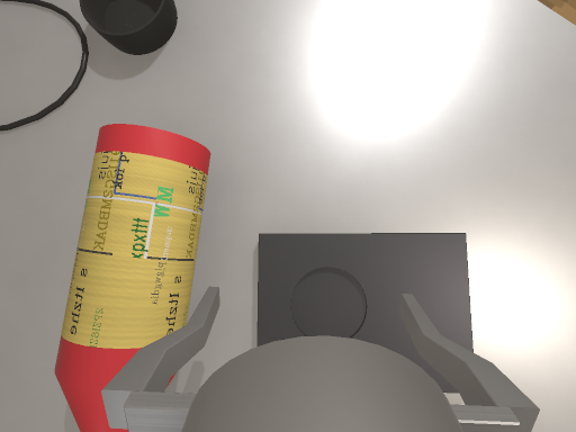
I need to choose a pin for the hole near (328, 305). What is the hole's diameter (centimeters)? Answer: 4.7 cm
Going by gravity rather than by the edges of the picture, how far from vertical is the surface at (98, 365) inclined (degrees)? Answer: 81°
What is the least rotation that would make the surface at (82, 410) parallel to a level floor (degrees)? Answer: 29°
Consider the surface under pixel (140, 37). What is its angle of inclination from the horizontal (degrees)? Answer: 88°
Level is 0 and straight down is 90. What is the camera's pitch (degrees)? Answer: 82°
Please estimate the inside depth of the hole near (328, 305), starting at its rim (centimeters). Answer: 0.4 cm
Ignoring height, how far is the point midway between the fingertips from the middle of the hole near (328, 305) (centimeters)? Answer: 1.4 cm
